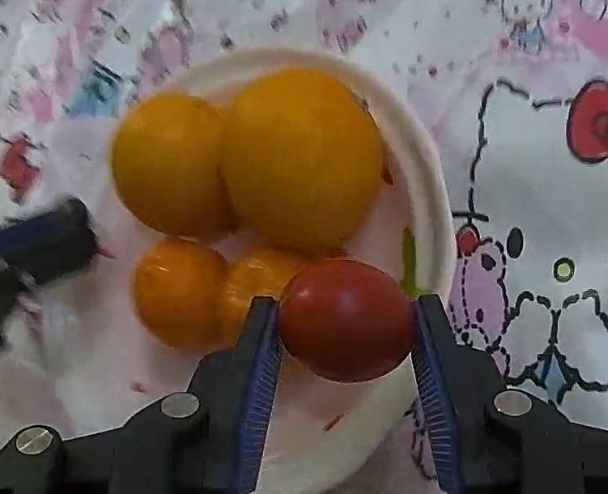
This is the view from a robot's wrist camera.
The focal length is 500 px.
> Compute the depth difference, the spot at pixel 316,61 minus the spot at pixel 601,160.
5.5 centimetres.
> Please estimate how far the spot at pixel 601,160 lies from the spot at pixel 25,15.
41.8 centimetres.
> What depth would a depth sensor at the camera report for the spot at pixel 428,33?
18.4 centimetres.
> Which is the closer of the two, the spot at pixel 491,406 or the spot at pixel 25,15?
The spot at pixel 491,406.
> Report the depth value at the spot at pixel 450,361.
9.0 centimetres.
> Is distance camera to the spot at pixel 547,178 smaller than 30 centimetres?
Yes.
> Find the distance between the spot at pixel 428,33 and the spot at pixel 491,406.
15.8 centimetres.
